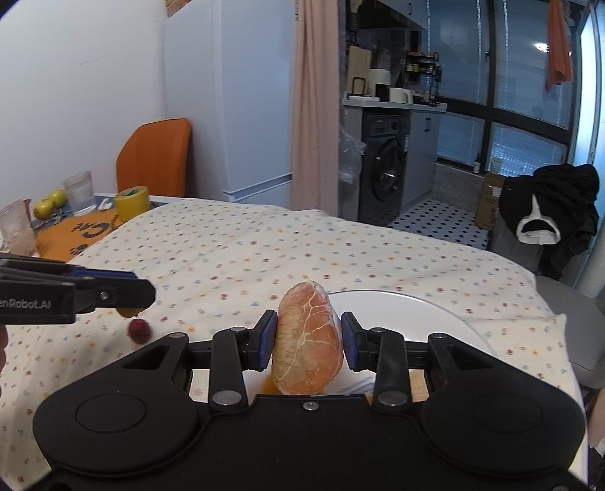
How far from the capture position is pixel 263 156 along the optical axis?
1.08 m

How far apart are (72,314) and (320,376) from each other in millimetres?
122

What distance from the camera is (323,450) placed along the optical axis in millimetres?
43

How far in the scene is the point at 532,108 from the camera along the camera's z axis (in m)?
1.61

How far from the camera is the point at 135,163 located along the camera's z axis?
1.08m

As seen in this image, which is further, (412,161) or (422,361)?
(412,161)

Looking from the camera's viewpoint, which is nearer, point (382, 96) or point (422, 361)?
point (422, 361)

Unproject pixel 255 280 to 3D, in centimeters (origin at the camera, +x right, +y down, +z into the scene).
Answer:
(-6.5, 3.6, 32.9)

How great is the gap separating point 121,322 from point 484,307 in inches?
16.56

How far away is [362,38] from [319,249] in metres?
2.31

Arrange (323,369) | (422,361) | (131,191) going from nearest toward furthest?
(422,361), (323,369), (131,191)

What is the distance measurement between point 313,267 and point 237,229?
6.54 inches

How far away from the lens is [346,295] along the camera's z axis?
0.26 m

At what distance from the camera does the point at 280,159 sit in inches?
45.23

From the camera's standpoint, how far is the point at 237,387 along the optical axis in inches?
2.40

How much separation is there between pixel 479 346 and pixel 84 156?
1.47 metres

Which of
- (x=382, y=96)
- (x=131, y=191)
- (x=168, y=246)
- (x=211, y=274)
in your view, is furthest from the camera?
(x=382, y=96)

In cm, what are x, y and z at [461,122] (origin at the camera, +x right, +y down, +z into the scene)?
(139.6, -118.1, 216.4)

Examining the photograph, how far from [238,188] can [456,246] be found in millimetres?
851

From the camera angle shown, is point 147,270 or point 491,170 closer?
point 147,270

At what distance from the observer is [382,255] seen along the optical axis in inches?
15.19

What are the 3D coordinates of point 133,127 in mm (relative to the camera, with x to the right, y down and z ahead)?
(-850, -589, 1064)

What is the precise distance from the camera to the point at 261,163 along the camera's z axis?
1085 mm
